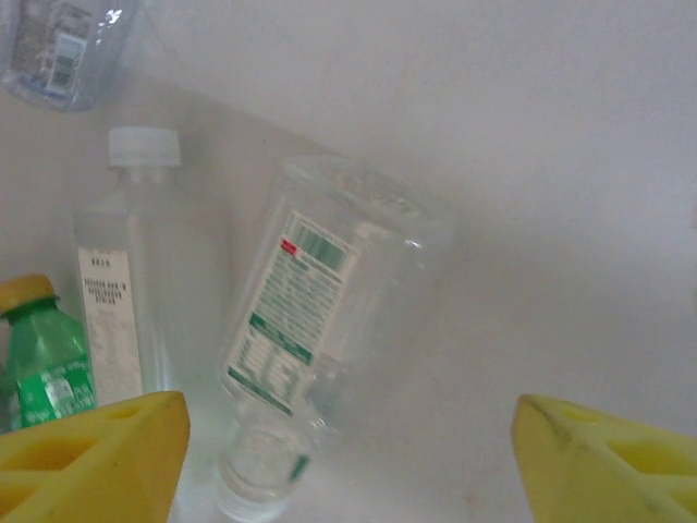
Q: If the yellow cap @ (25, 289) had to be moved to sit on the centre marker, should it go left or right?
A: Right
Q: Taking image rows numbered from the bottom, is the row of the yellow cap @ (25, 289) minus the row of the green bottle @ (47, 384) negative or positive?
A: Positive
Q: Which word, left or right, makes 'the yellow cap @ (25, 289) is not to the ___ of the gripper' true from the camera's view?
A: Right
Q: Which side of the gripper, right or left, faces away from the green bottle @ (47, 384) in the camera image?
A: Right
